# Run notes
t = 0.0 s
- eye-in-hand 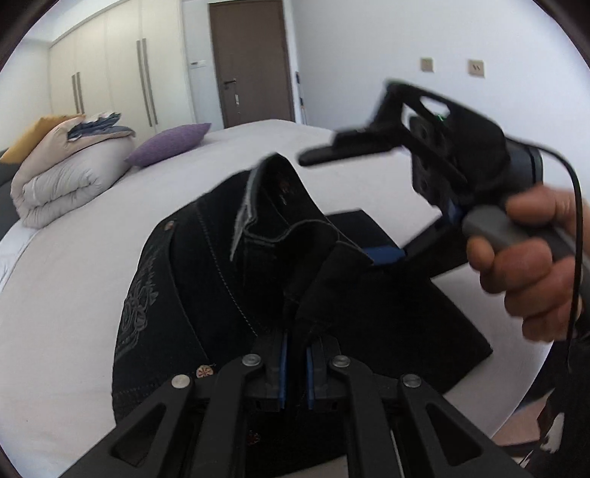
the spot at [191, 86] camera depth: 83.5 inches.
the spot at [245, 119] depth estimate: 103.5 inches.
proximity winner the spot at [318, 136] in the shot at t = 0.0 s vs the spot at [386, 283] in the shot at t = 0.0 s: The spot at [386, 283] in the shot at t = 0.0 s.
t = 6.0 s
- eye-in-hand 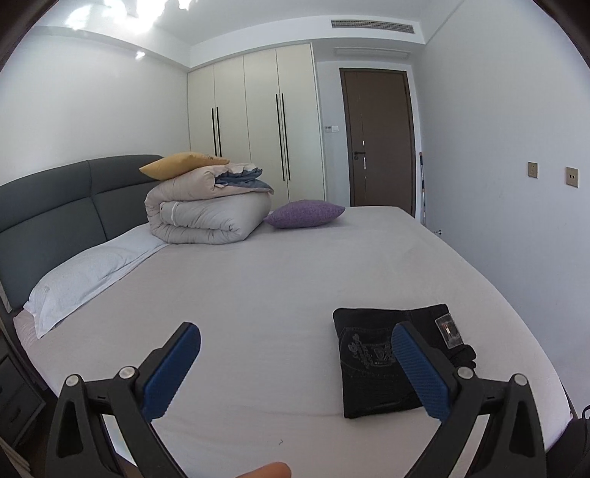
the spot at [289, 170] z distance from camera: 95.3 inches.
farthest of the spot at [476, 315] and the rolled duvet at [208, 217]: The rolled duvet at [208, 217].
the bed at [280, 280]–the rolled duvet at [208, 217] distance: 21.1 inches.
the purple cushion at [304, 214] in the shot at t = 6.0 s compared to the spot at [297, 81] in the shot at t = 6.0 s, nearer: The purple cushion at [304, 214] in the shot at t = 6.0 s.
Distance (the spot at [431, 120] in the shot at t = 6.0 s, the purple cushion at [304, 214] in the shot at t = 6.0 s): 93.6 inches.
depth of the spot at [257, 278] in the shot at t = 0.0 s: 4.4 inches.
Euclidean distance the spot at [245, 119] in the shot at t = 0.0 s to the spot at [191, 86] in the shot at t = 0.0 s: 32.3 inches.
